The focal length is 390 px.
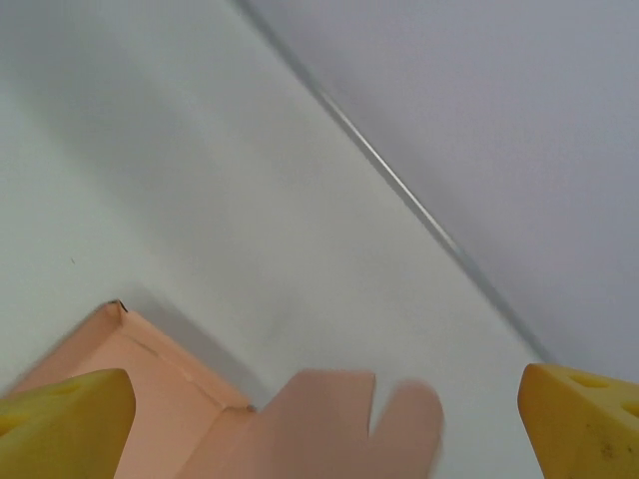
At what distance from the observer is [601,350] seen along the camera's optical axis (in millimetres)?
471

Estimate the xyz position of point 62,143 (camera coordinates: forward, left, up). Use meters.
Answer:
(0.309, 0.208, 0.076)

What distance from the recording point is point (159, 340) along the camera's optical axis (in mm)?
287

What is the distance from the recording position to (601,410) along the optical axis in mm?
69

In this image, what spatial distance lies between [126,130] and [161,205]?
7.7 centimetres

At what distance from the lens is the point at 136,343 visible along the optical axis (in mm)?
280

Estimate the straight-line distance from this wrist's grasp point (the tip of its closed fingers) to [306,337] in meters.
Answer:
0.266

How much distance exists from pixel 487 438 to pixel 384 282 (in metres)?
0.200

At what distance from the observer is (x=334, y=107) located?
0.502 m

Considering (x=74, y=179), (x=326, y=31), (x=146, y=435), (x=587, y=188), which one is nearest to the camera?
(x=146, y=435)

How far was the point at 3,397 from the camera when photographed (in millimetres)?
231

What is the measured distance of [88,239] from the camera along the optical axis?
0.954 feet

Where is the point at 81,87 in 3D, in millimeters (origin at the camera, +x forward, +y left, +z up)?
(337, 210, 132)

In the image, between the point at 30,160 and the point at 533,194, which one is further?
the point at 533,194

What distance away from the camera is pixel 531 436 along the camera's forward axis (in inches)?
3.58

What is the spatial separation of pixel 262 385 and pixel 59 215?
7.97 inches

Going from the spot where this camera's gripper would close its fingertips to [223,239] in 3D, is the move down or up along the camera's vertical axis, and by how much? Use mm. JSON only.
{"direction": "up", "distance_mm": 35}

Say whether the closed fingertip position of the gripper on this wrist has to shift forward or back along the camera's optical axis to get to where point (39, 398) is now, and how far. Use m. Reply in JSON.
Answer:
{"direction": "back", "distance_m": 0.018}

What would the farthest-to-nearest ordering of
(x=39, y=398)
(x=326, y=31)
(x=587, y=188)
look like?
(x=326, y=31), (x=587, y=188), (x=39, y=398)

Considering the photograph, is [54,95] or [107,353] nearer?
[107,353]

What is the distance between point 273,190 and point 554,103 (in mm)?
286

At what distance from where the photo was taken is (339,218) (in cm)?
43.5

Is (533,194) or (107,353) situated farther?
(533,194)

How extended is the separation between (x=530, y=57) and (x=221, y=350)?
1.255 ft

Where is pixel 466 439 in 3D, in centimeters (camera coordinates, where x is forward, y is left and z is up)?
(40.1, -15.0, -20.9)

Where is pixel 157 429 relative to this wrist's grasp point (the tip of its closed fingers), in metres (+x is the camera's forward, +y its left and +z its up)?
(0.171, 0.114, -0.096)

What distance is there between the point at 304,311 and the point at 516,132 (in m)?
0.284
